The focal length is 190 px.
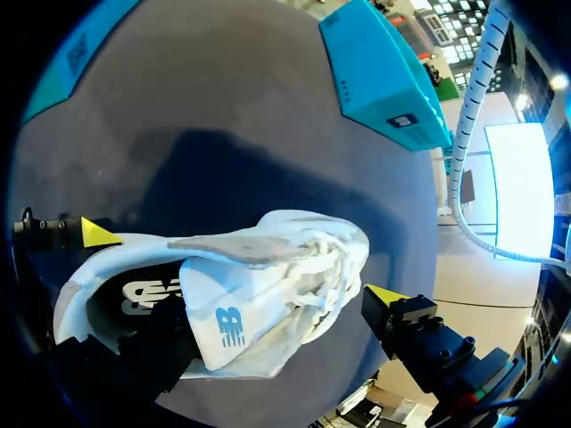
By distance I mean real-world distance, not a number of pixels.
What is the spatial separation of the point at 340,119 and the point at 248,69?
16.7 cm

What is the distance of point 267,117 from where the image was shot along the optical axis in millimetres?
196

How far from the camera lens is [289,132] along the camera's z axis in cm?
21.5

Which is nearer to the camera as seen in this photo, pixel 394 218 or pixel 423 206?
pixel 394 218

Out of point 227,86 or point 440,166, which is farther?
point 440,166

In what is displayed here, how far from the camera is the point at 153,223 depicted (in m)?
0.128

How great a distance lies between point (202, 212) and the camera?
0.157 metres

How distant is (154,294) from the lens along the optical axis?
95 mm

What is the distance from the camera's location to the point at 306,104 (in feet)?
0.762

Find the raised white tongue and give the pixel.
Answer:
(246,307)

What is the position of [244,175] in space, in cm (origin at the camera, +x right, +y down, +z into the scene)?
(-5.5, -4.5, 18.2)

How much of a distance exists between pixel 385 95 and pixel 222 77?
222 millimetres

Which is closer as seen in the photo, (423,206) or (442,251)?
(423,206)

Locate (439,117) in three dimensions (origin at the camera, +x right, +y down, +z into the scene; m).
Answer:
(0.432, -0.312, 0.388)

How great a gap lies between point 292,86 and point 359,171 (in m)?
0.175

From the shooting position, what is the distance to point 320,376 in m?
0.246

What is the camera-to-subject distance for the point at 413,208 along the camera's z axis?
46.0 cm

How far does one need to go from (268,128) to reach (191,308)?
0.642 ft
